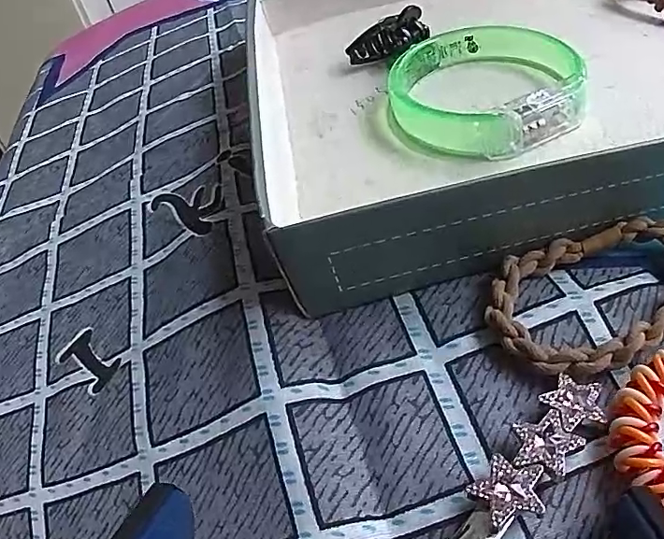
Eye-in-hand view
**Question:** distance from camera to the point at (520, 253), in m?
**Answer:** The depth is 0.155 meters.

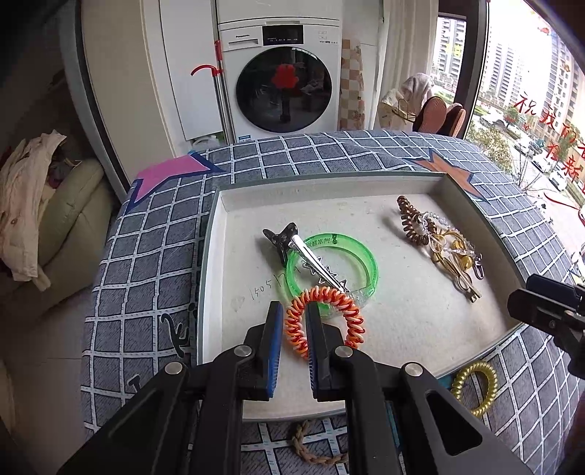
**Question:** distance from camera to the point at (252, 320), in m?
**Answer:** The depth is 0.166 meters.

